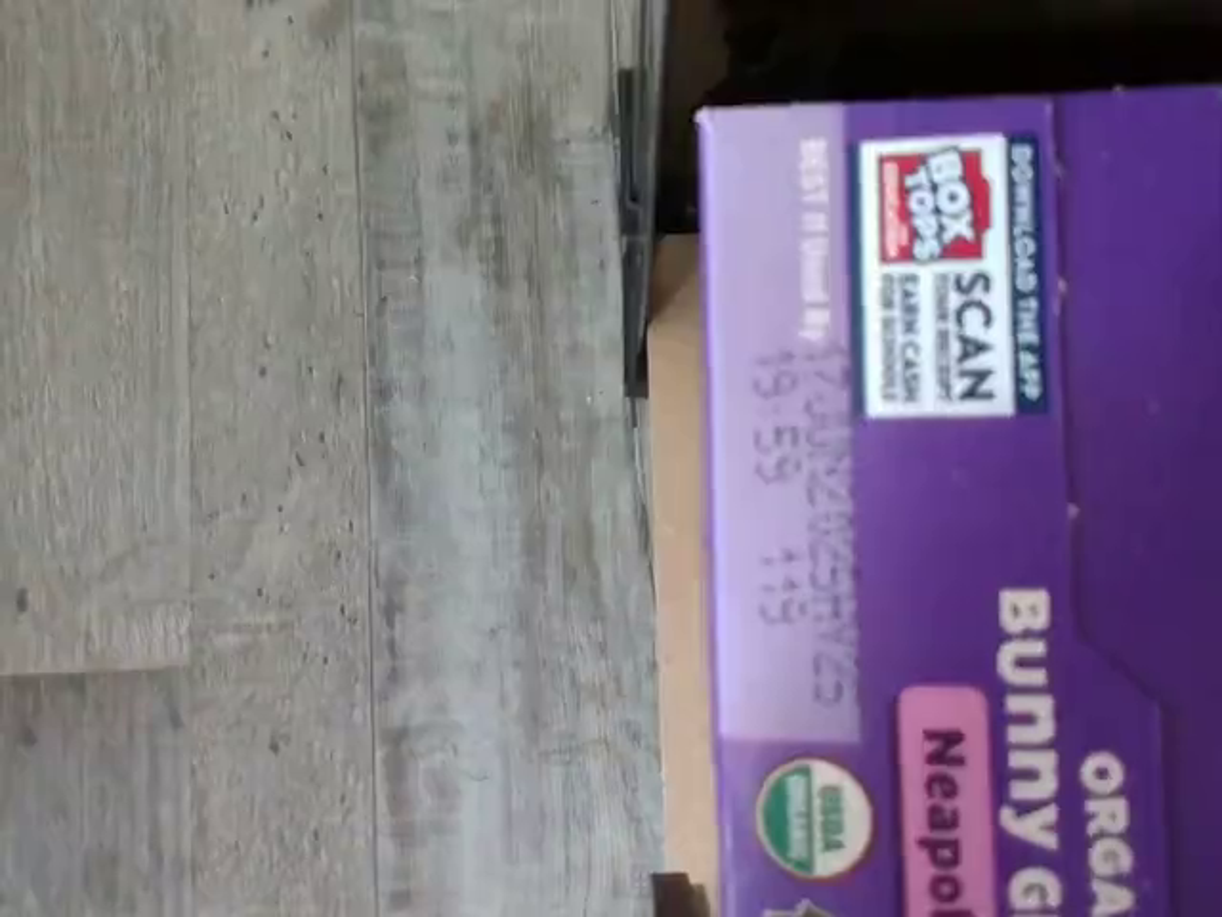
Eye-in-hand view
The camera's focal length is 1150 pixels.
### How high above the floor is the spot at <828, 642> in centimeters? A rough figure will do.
28 cm

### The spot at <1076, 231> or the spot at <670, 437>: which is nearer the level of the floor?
the spot at <670, 437>

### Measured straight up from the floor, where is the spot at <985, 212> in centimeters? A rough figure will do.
28 cm

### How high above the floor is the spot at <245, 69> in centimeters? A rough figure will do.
0 cm

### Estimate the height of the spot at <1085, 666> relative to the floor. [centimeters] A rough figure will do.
28 cm

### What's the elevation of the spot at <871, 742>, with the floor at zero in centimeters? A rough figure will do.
28 cm

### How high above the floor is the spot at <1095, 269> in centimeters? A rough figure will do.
28 cm

